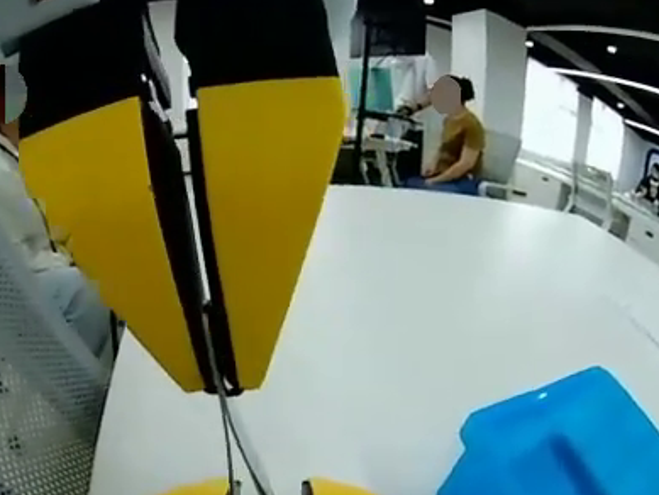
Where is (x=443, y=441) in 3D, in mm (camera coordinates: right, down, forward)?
(66, 101, 167)

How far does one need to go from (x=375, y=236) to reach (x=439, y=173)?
1824 mm

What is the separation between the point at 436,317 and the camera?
28.5cm

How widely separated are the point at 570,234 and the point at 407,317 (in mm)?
620

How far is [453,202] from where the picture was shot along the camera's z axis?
702mm

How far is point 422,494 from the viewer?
13.6 centimetres

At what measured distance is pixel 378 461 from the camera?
0.152 m

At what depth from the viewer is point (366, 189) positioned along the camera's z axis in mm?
693

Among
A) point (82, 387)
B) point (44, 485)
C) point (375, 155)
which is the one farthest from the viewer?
point (375, 155)

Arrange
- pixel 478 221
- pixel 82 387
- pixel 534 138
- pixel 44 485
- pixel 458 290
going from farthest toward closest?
pixel 534 138 > pixel 478 221 > pixel 458 290 > pixel 82 387 > pixel 44 485

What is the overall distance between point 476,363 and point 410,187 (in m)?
2.034

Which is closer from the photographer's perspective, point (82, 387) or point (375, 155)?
point (82, 387)

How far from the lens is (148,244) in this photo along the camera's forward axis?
46 mm

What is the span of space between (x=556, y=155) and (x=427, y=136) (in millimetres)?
3289

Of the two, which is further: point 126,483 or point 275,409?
point 275,409

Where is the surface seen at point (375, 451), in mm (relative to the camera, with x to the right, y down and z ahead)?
(26, 100, 158)

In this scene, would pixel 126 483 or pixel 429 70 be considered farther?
pixel 429 70

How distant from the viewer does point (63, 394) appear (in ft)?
0.468

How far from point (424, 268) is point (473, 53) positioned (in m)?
3.887

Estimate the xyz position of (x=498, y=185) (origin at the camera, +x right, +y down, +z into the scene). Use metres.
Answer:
(1.018, -0.396, 1.959)

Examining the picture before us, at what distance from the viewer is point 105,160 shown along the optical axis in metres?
0.041

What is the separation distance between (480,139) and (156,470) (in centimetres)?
220.7

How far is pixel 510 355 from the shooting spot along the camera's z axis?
24.7 centimetres
